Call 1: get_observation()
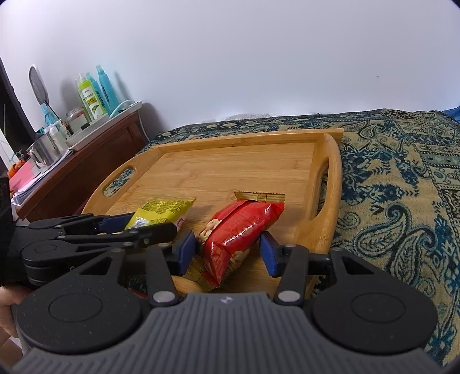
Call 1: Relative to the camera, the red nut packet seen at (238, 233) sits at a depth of 5 in.
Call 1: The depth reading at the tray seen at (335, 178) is 7 in.
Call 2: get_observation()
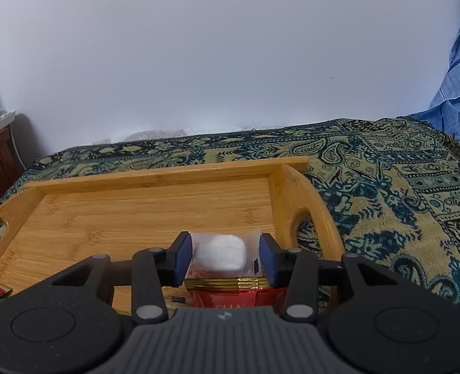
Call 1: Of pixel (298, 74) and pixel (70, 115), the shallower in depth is pixel (298, 74).
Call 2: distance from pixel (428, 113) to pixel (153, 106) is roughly 22 in
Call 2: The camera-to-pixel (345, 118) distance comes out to 16 in.
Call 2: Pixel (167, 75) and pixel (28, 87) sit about 14 in from each other.
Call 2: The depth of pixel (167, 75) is 17 in.
